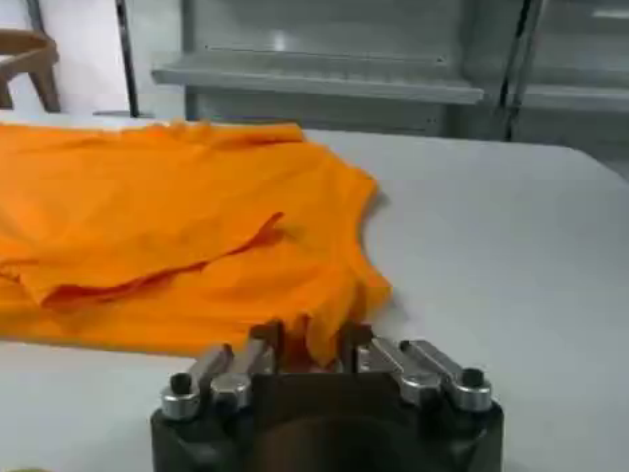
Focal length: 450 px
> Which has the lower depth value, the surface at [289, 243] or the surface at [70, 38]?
surface at [289, 243]
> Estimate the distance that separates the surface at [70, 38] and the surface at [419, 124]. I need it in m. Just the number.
1.43
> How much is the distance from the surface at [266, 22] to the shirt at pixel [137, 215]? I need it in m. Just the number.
1.32
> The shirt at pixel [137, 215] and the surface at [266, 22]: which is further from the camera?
surface at [266, 22]
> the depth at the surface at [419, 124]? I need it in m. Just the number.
1.55
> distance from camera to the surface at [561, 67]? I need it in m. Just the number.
1.19
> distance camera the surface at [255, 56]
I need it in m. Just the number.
1.43
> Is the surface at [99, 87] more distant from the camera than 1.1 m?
yes
